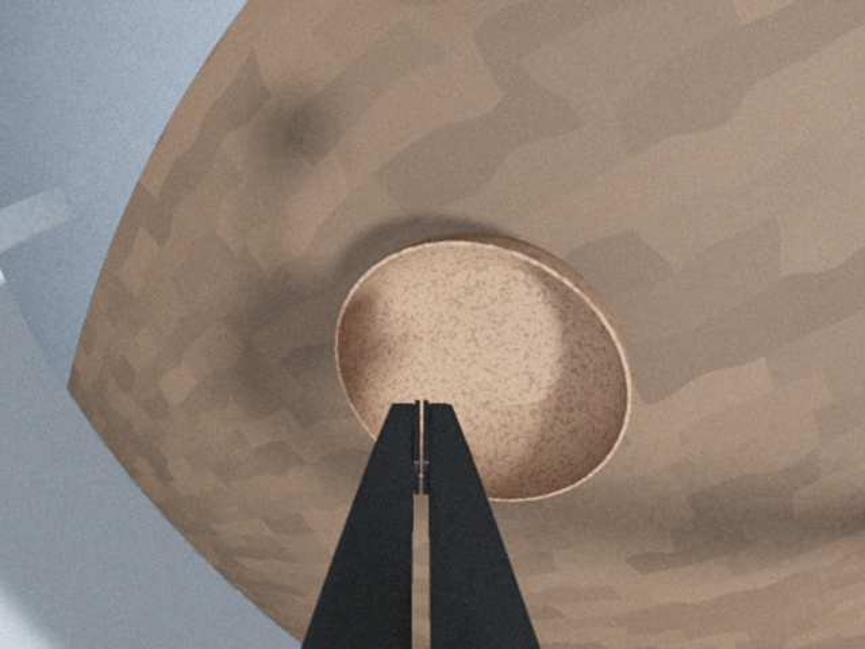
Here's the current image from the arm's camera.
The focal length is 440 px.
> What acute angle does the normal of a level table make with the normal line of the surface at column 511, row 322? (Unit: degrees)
0 degrees
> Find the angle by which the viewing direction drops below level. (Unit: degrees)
54 degrees
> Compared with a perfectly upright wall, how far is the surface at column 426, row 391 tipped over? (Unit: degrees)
45 degrees
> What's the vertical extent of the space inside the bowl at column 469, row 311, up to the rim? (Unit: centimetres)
5 centimetres
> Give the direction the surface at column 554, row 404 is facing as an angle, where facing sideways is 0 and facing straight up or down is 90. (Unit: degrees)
52 degrees
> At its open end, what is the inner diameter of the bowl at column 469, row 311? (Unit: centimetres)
14 centimetres
